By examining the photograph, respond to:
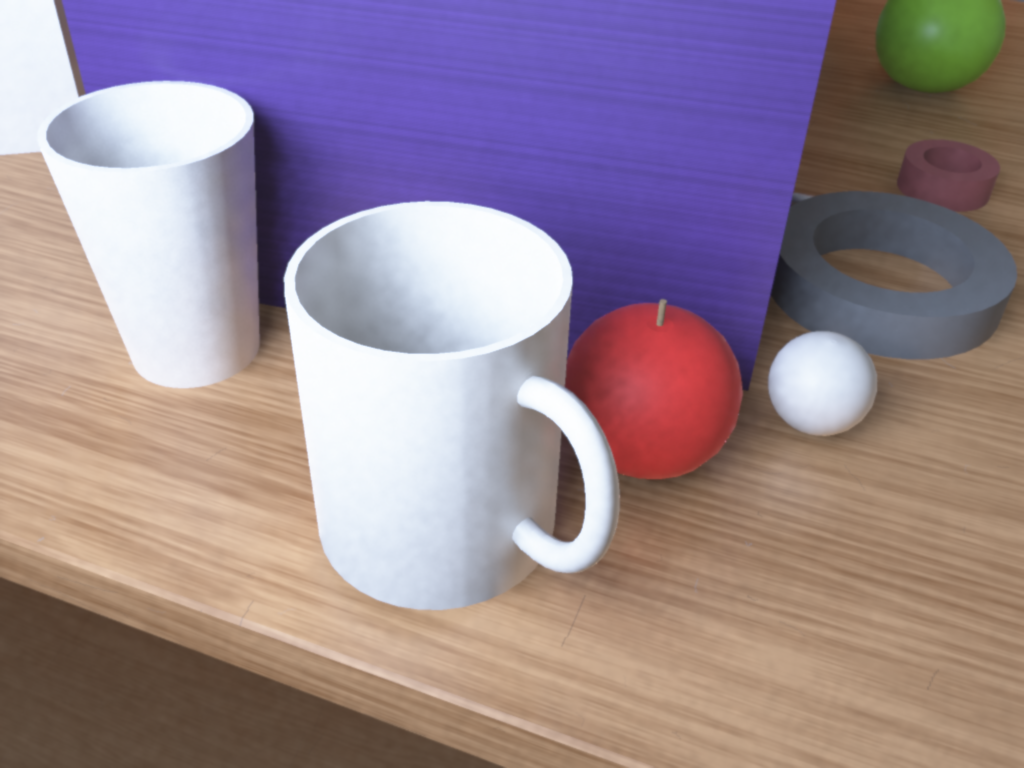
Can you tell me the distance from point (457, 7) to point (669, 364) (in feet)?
0.499

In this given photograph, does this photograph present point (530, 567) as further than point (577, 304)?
No

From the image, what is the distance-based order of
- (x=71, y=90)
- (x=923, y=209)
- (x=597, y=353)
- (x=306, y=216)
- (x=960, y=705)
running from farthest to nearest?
1. (x=71, y=90)
2. (x=923, y=209)
3. (x=306, y=216)
4. (x=597, y=353)
5. (x=960, y=705)

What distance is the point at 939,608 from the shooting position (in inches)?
14.03

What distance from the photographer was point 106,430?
0.417m

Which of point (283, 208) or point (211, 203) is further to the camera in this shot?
point (283, 208)

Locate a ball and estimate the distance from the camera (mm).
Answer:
[822,383], 397 mm

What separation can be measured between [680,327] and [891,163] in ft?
1.040

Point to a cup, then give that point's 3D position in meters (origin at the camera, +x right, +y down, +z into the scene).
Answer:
[166, 221], at (-0.128, -0.060, 0.378)

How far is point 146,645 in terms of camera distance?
4.281 ft

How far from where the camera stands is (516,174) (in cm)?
41.0

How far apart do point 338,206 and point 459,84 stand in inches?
3.29

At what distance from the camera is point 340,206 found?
44.1 centimetres

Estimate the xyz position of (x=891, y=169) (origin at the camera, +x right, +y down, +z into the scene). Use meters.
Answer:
(0.228, -0.129, 0.611)

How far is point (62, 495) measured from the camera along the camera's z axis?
38.8 cm

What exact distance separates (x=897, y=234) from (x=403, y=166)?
0.884 ft

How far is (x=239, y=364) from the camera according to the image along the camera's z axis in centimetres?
44.5

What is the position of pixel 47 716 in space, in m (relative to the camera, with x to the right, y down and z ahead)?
(-0.559, 0.400, 1.223)

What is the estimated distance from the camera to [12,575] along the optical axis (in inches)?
15.28
